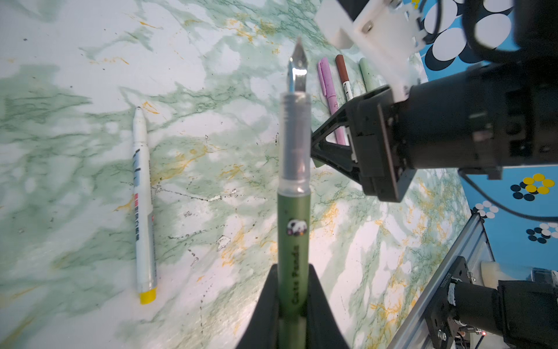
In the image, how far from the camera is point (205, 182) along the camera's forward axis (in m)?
0.170

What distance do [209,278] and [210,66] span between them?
0.182 metres

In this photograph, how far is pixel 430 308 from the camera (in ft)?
1.043

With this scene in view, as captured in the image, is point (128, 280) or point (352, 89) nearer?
point (128, 280)

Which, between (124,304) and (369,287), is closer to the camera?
(124,304)

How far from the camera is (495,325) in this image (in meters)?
0.298

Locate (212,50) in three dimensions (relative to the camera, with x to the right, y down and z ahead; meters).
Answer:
(-0.081, -0.105, 0.198)

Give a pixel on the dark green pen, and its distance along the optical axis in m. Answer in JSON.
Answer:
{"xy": [293, 230], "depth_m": 0.063}

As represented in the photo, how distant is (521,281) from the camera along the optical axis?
0.998 feet

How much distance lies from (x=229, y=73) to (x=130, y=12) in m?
0.087

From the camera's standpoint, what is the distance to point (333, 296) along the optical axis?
221mm

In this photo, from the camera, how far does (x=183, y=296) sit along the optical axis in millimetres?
146

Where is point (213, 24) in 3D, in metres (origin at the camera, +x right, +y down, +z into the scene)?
(-0.082, -0.135, 0.205)

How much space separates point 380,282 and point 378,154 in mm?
231

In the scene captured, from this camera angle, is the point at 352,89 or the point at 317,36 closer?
the point at 317,36

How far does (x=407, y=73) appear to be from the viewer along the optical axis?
0.129m

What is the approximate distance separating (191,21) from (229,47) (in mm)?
40

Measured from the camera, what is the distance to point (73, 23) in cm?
14.2
